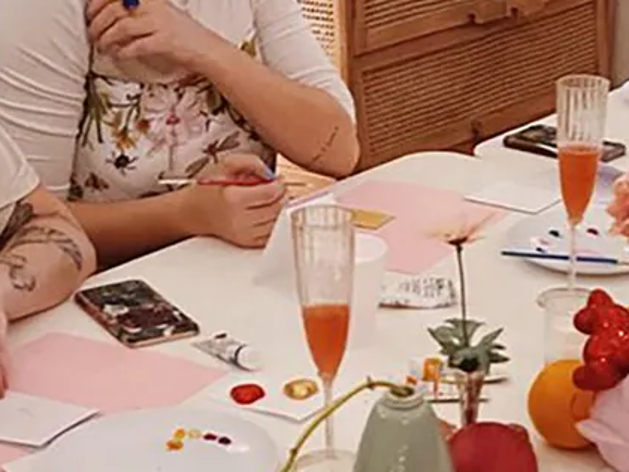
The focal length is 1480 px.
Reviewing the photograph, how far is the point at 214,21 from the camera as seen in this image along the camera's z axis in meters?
2.24

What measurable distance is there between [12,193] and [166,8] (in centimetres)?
39

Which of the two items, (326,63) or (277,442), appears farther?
(326,63)

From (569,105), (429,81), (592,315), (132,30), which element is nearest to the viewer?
(592,315)

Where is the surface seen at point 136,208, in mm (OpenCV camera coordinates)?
(-242, -37, 2043)

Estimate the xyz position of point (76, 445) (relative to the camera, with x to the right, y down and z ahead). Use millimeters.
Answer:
(-224, 198, 1410)

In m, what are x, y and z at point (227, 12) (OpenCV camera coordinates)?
(-0.13, -0.33, 2.25)

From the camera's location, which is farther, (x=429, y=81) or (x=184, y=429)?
(x=429, y=81)

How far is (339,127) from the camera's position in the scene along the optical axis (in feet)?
7.41

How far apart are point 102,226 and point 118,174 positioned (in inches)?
4.8

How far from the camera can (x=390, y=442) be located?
1.16 metres

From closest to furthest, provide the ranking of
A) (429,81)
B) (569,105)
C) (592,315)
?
(592,315)
(569,105)
(429,81)

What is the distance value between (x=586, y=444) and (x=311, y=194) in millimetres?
870

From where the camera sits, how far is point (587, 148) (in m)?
1.70

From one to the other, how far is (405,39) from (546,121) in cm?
138

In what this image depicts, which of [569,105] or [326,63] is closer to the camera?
[569,105]

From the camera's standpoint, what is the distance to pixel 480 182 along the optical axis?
7.13 feet

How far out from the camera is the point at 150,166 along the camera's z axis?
217 cm

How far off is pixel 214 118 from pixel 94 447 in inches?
34.4

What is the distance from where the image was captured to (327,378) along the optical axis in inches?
55.7

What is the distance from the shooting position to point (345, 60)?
3.63m

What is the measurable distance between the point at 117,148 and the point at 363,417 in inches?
32.0

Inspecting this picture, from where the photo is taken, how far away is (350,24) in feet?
11.8
